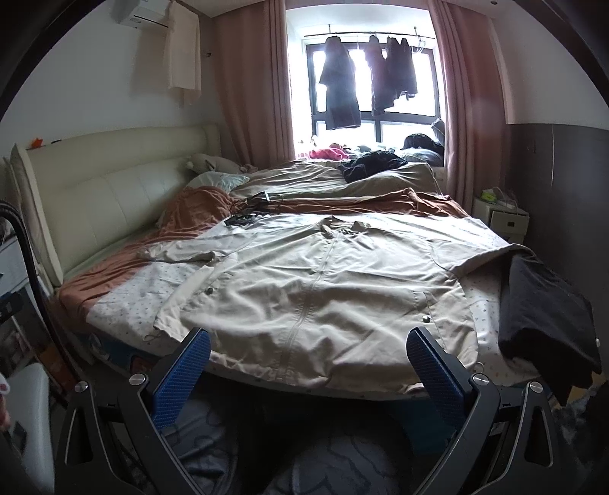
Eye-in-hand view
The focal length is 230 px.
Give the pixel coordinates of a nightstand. x=502, y=217
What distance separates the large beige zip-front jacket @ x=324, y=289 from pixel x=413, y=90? about 2.17m
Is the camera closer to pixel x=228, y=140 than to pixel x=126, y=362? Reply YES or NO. NO
